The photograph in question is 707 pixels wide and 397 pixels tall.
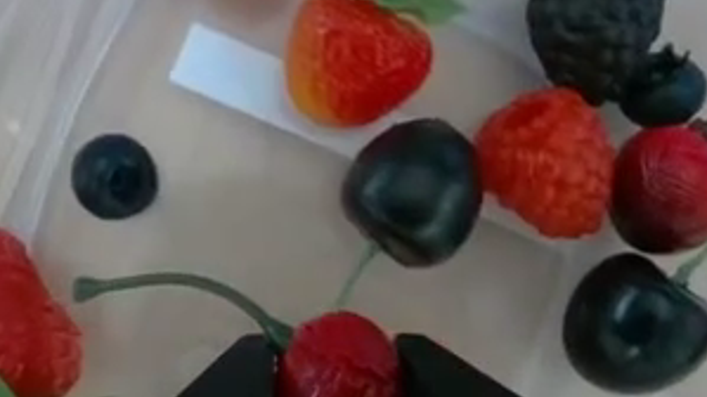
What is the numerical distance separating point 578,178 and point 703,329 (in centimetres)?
3.5

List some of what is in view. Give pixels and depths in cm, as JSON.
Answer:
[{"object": "produce", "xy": [362, 43], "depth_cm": 13.8}, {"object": "red cherry", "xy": [336, 393], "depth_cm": 9.1}]

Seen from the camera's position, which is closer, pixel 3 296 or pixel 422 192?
pixel 3 296

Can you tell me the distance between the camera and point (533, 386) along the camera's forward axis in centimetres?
15.9

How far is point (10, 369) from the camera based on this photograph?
0.104 metres

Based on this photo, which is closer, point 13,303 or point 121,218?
point 13,303

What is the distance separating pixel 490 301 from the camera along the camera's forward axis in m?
0.157

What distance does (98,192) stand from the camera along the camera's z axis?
0.137 meters

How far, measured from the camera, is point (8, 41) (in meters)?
0.142

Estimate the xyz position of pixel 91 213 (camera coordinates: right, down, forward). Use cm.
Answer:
(-5.0, 0.3, 14.0)

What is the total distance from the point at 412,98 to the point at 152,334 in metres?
0.069

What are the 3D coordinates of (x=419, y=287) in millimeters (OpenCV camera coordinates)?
(13, 18, 154)

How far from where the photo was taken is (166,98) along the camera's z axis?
14.6 centimetres

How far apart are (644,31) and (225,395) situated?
0.105 meters

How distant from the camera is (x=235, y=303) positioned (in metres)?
0.145

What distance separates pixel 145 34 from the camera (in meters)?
0.146

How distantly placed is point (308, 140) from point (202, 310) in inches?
1.54

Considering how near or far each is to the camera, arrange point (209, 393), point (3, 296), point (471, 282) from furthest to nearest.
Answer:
point (471, 282) → point (3, 296) → point (209, 393)
